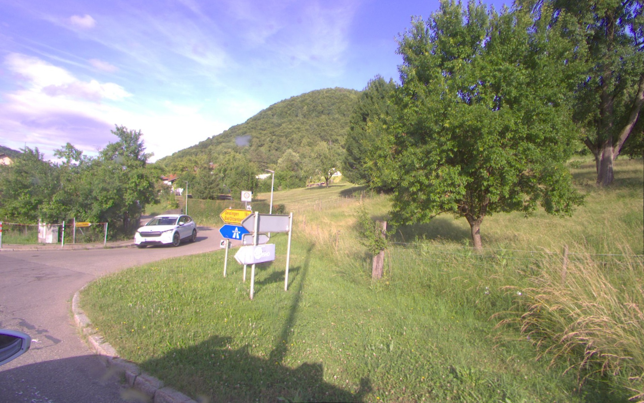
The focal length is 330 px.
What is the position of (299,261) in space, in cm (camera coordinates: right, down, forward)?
(-78, 179, 1129)

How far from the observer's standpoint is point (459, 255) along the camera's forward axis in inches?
357

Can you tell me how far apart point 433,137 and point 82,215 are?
17850mm

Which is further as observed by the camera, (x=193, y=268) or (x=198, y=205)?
(x=198, y=205)

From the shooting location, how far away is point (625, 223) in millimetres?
13094

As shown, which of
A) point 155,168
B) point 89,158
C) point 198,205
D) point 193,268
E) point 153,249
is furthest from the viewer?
point 198,205

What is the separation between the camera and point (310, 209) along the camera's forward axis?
103 ft

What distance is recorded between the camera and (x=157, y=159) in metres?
21.6

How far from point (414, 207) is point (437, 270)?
2.10 metres

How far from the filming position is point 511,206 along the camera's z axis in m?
11.0

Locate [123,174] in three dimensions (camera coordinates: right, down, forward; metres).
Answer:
(-11.13, -1.81, 18.41)

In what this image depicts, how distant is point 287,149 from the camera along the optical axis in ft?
255

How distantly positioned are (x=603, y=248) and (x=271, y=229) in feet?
31.2

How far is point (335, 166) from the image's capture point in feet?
213

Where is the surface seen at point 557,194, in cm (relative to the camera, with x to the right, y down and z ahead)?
(591, -31, 827)

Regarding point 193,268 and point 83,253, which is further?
point 83,253

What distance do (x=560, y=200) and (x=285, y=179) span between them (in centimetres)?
6908

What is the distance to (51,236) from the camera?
16.6m

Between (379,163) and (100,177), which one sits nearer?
(379,163)

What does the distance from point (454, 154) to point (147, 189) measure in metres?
18.0

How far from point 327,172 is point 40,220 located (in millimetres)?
47556

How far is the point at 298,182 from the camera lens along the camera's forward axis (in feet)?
262

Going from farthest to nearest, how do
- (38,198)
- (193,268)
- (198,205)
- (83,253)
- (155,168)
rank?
(198,205), (155,168), (38,198), (83,253), (193,268)
